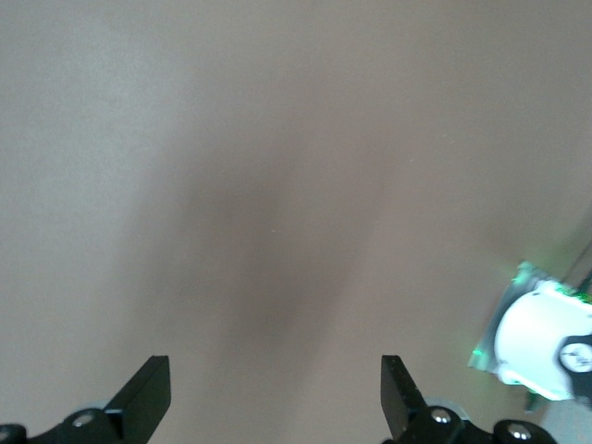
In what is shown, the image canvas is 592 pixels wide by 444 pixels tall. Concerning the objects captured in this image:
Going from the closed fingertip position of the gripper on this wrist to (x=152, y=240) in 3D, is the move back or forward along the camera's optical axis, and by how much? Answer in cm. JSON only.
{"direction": "forward", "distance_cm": 19.7}

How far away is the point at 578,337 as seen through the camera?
1.615 ft

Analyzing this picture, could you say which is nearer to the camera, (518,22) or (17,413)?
(17,413)

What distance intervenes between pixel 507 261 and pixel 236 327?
0.434 m

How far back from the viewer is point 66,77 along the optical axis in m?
0.310

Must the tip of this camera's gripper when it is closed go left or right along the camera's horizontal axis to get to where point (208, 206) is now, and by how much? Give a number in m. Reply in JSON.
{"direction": "left", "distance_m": 0.084}

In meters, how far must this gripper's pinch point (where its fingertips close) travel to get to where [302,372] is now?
0.320

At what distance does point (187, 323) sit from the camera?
391 mm

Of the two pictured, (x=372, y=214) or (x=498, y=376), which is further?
(x=498, y=376)

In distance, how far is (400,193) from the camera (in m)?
0.463

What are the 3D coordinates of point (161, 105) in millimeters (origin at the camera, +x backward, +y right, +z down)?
(-341, -132, -115)

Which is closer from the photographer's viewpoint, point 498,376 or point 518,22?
point 518,22

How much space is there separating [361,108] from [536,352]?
440 mm

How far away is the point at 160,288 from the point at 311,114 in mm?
248

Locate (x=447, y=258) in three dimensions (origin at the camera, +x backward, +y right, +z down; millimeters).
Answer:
(-514, 213, 47)

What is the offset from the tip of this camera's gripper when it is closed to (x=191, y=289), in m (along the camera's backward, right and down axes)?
(-0.221, -0.106, 0.007)

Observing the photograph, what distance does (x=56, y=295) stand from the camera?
33.9cm

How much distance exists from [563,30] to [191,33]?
52.4 cm

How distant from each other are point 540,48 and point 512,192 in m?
0.206

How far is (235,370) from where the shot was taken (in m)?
0.423

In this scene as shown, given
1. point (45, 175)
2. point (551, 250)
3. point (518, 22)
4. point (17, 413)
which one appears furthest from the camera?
point (551, 250)

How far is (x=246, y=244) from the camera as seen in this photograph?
1.310 feet

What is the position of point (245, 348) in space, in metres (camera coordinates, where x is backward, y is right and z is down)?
(-0.423, -0.063, 0.144)

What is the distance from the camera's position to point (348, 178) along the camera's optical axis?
43.0 cm

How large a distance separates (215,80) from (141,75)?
69 millimetres

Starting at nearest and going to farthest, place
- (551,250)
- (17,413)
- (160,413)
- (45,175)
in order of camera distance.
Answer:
(160,413) < (45,175) < (17,413) < (551,250)

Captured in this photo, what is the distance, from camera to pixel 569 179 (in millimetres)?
581
